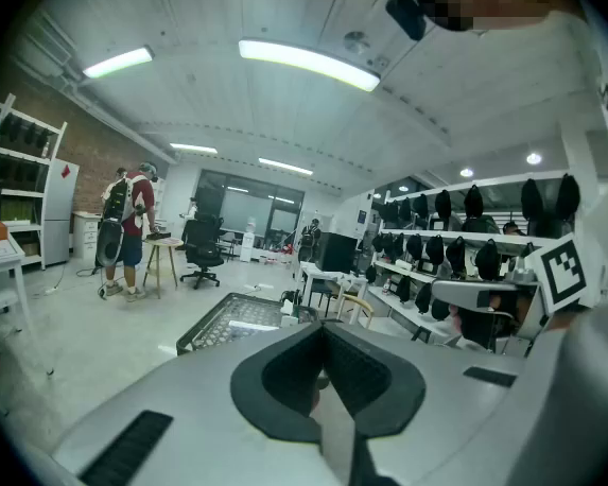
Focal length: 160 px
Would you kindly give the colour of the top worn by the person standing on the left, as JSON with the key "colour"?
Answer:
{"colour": "red"}
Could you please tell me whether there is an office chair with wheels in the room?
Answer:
Yes, there is.
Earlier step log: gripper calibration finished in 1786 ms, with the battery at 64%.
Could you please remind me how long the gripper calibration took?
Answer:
The gripper calibration took 1786 ms.
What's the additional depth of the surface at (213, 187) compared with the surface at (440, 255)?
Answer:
3.71 m.
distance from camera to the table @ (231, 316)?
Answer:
0.83 m.
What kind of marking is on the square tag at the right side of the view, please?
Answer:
A black-and-white square code pattern
